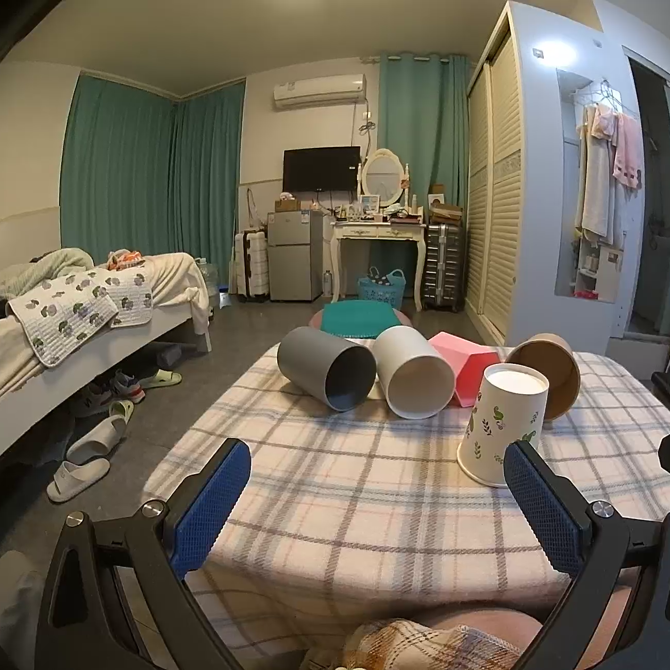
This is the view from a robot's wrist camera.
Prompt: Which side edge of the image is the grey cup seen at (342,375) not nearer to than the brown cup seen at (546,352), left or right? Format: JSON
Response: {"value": "right"}

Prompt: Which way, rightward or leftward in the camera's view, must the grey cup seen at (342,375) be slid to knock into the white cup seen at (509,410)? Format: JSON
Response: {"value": "rightward"}

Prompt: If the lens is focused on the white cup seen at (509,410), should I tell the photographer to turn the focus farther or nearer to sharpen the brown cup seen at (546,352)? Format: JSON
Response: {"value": "farther"}

